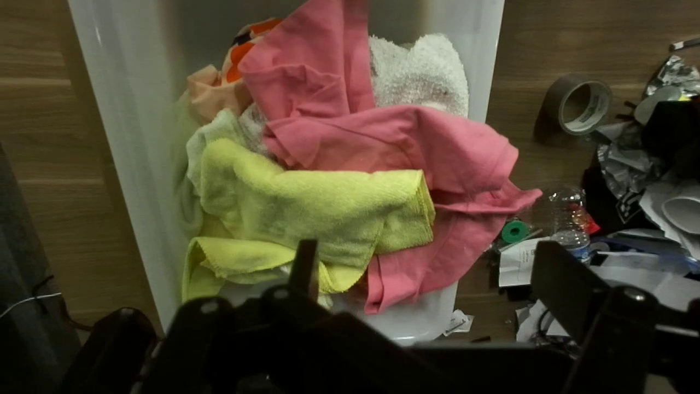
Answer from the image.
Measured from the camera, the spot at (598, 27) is 62 cm away.
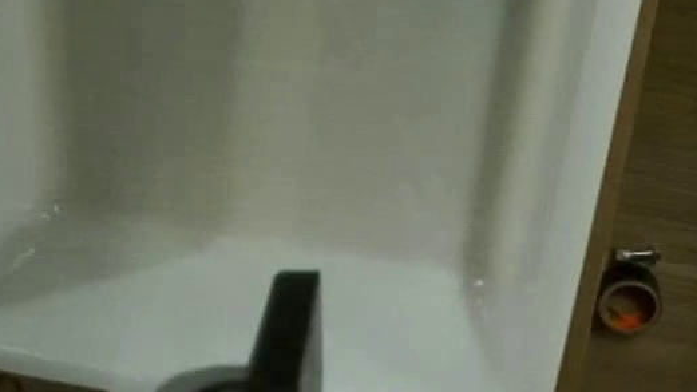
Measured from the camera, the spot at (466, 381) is 41 cm away.
